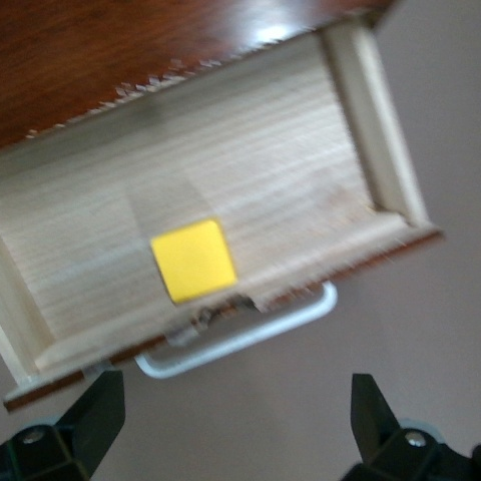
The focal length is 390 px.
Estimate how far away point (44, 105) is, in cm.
21.4
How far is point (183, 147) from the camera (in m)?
0.309
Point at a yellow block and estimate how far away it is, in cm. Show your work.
Pixel: (191, 253)
Edges: (161, 272), (228, 248)
Span in the image = √((228 − 161)² + (272 − 248)²) = 71 px
Real span ≈ 5.2 cm
Distance = focal length × real span ÷ span in the image = 390 × 5.2 ÷ 71 = 28.6 cm
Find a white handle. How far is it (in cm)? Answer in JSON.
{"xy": [160, 370], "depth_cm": 29.9}
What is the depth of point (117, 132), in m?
0.303
